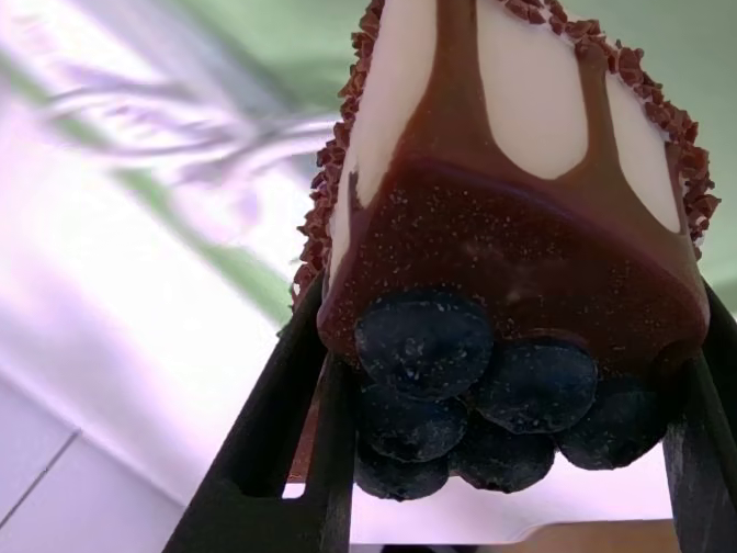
(1) In three-dimensional space, how far apart are the spot at (115, 409) and the spot at (36, 1) in cm? A rough figure will do. Number only.
Solution: 43
(2) Work out whether the spot at (190, 403) or the spot at (115, 409) is the more distant one.
Solution: spot at (115, 409)
(3) What's the range from the camera to the spot at (265, 91) in cm? A rough figure will do. Number only.
Solution: 27
